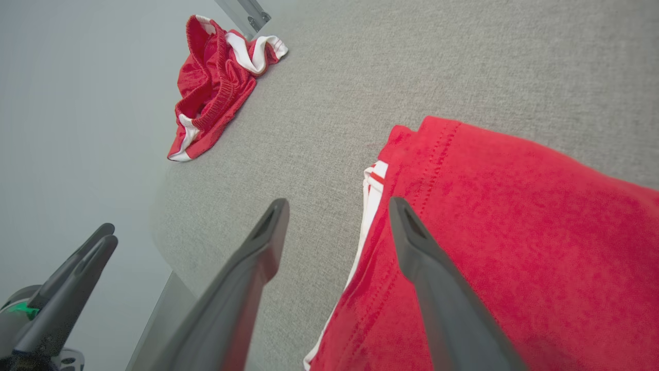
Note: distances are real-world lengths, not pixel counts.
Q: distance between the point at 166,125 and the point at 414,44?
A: Approx. 73.1 cm.
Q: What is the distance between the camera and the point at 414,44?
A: Approx. 22.4 cm.
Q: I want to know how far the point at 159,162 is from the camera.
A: Approx. 71.3 cm.
